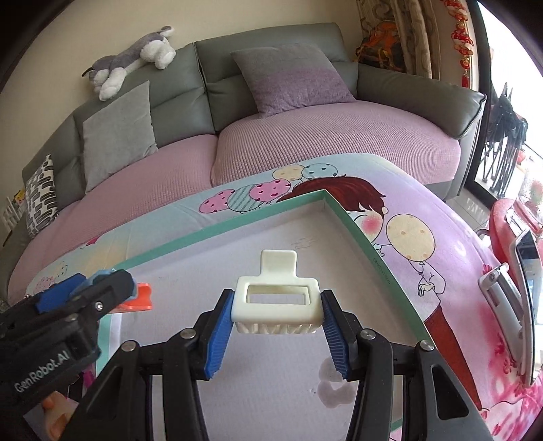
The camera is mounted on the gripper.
Q1. Looking at this photo, what's the depth of the spot at [184, 315]? Reply in plain English.
A1. I'd estimate 7.4 inches.

Q2. Looking at this photo, what's the depth of the spot at [287, 190]? Reply in plain English.
A2. I'd estimate 11.6 inches.

Q3. Looking at this photo, what's the depth of the spot at [225, 174]? Reply in plain English.
A3. I'd estimate 17.4 inches.

Q4. Looking at this photo, what's the depth of the spot at [213, 306]? Reply in plain English.
A4. I'd estimate 7.5 inches.

Q5. Looking at this photo, what's the depth of the spot at [120, 308]? Reply in plain English.
A5. I'd estimate 4.6 inches.

Q6. Looking at this photo, what's the depth of the spot at [116, 184]? Reply in plain English.
A6. I'd estimate 21.3 inches.

Q7. What distance separates the spot at [270, 107] from the camera? Reply in plain English.
A7. The depth is 25.1 inches.

Q8. Let me check the distance from the spot at [120, 308] to the spot at [213, 306]. Reply in plain English.
A8. Roughly 3.6 inches in a straight line.

